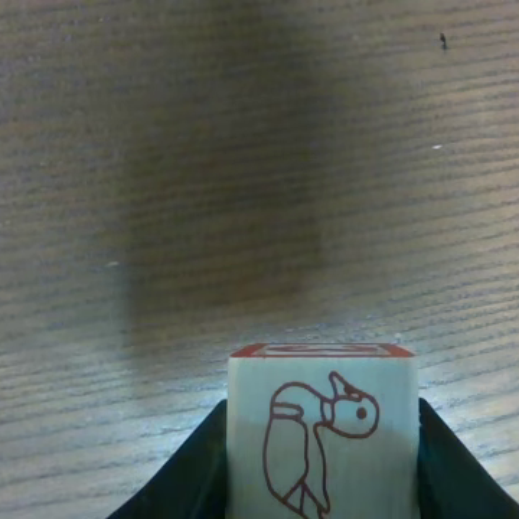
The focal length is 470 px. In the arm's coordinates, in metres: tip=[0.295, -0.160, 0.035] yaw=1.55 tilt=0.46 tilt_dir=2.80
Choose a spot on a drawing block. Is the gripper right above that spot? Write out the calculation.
Drawing block: at (323, 397)
Going straight down, the gripper lands at: (314, 425)
Error right in the picture ≈ -0.001 m
Error up in the picture ≈ 0.012 m
Picture right, in the arm's axes = (cos(yaw), sin(yaw)) = (cos(1.55), sin(1.55)) = (0.021, 1.000)
Picture up, in the arm's axes = (-sin(yaw), cos(yaw)) = (-1.000, 0.021)
Move = error right × picture right + error up × picture up = -0.001 × (0.021, 1.000) + 0.012 × (-1.000, 0.021) = (-0.012, -0.001) m
Goal = tip + move = (0.295, -0.160) + (-0.012, -0.001) = (0.283, -0.161) m
Distance to move = √((-0.012)² + (-0.001)²) = 0.012 m
Lined up (within 0.02 m)? 0.012 < 0.02, so yes
